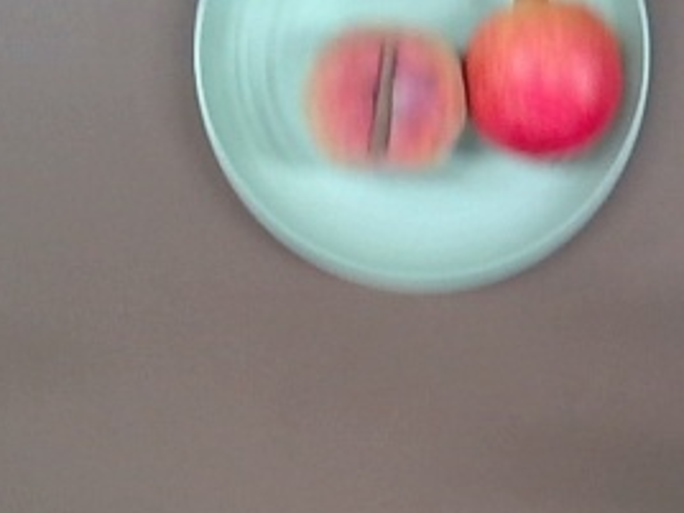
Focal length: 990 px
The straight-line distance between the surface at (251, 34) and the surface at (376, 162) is 104 millimetres.
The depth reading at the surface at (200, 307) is 549 millimetres.
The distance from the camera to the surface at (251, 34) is 514 millimetres.
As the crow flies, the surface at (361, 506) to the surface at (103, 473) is 147 millimetres.
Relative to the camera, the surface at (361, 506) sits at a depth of 561 millimetres.
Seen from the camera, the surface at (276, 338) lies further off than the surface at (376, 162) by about 82 millimetres.
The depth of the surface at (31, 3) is 528 millimetres.
